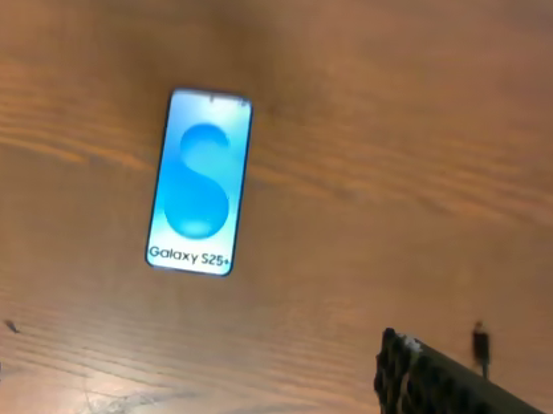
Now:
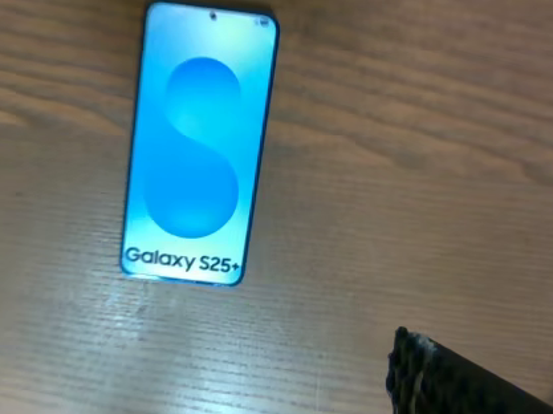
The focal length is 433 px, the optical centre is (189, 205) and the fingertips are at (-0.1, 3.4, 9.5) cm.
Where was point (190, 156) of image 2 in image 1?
[196, 184]
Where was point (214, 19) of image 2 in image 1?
[212, 101]
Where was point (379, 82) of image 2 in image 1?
[319, 144]
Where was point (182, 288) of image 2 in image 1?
[188, 277]
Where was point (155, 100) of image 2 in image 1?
[174, 148]
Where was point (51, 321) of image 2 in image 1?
[90, 303]
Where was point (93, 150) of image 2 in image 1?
[131, 180]
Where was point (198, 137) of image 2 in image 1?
[202, 172]
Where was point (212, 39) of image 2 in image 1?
[211, 113]
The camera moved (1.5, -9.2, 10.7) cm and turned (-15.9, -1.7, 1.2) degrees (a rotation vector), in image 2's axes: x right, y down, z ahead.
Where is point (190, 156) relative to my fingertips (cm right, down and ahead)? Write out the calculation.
Match in image 1: (196, 184)
Lens distortion: small
Without the rotation = (196, 184) rotated by (15.9, 1.7, -1.2) degrees = (208, 58)
Parallax in y = 58 − 156 = -98 px
Pixels from centre = 58 − 205 = -147 px
Depth = (focal length × move down − pixels from centre × move ahead) / parallax = (433 × (-9.2) − (-147) × 10.7) / (-98) = (-3983.6 − (-1572.9)) / (-98) = -2410.7 / (-98) = 24.6 cm
Right of the camera = (x − centre x) × depth / focal length = (190 − 189) × 24.6 / 433 = 0.1 cm
Down from the camera = (y − centre y) × depth / focal length = (156 − 205) × 24.6 / 433 = -2.8 cm
Offset = (right, down, depth) − fingertips = (0.1, -2.8, 24.6) − (-0.1, 3.4, 9.5) = (0.2, -6.2, 15.1) cm
Between the fingers? no
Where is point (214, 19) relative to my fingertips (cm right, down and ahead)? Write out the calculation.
Match in image 1: (212, 101)
Lens distortion: small
Without the rotation = (212, 101) rotated by (15.9, 1.7, -1.2) degrees = (225, -40)
Parallax in y = -40 − 19 = -59 px
Pixels from centre = -40 − 205 = -245 px
Depth = (focal length × move down − pixels from centre × move ahead) / parallax = (433 × (-9.2) − (-245) × 10.7) / (-59) = (-3983.6 − (-2621.5)) / (-59) = -1362.1 / (-59) = 23.1 cm
Right of the camera = (x − centre x) × depth / focal length = (214 − 189) × 23.1 / 433 = 1.3 cm
Down from the camera = (y − centre y) × depth / focal length = (19 − 205) × 23.1 / 433 = -9.9 cm
Offset = (right, down, depth) − fingertips = (1.3, -9.9, 23.1) − (-0.1, 3.4, 9.5) = (1.4, -13.3, 13.6) cm
Between the fingers? no
